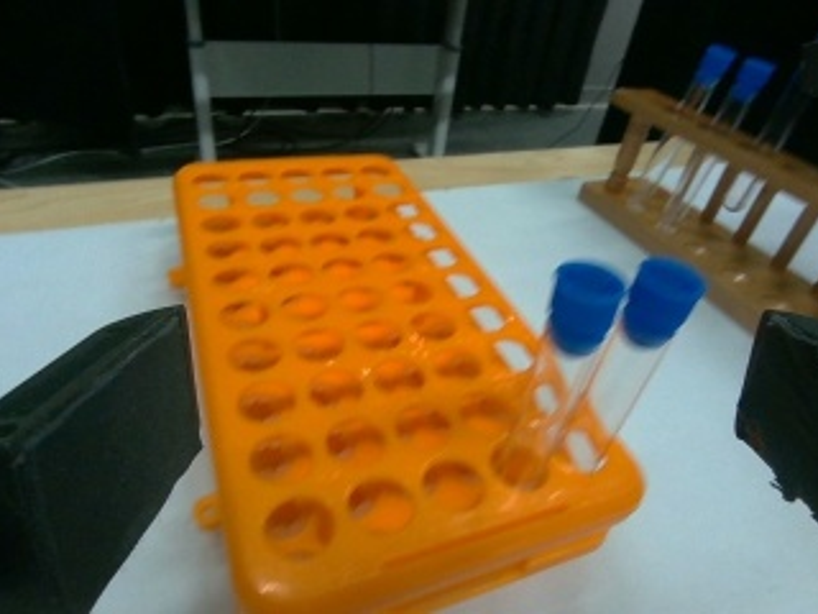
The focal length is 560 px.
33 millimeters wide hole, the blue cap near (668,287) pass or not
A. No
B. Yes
B.
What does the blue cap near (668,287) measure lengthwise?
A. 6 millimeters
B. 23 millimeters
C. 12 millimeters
B.
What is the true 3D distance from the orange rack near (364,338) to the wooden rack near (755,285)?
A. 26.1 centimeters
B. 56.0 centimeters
A.
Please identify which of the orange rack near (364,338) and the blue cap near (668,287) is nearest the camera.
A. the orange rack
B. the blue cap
B.
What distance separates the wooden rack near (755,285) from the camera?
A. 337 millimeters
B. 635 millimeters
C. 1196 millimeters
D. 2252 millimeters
A.
